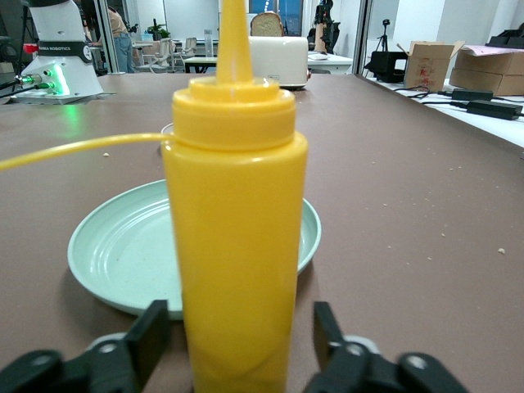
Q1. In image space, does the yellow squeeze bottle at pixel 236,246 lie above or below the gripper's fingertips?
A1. Above.

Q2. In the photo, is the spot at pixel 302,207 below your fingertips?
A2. No.

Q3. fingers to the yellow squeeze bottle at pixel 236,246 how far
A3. 8.6 cm.

